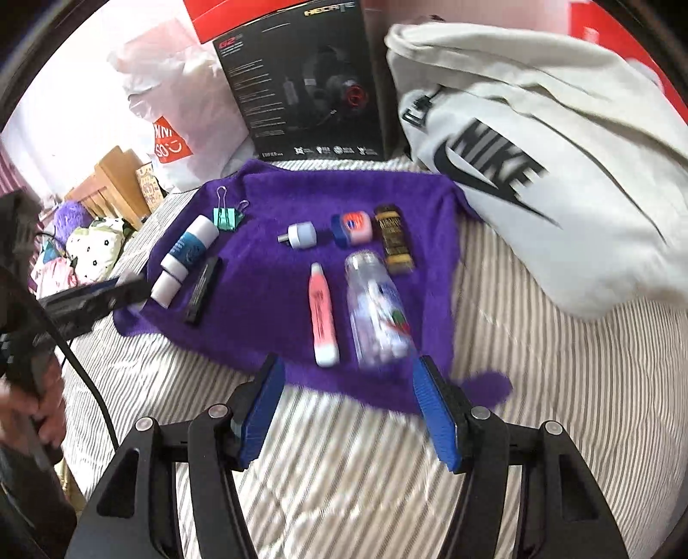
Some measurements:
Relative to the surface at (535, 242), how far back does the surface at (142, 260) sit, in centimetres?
~15.7 centimetres

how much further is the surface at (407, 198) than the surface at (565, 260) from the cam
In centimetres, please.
~10.3 centimetres

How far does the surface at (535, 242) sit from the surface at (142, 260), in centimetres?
~49.7 centimetres

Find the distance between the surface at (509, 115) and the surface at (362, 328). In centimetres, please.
~20.2 centimetres

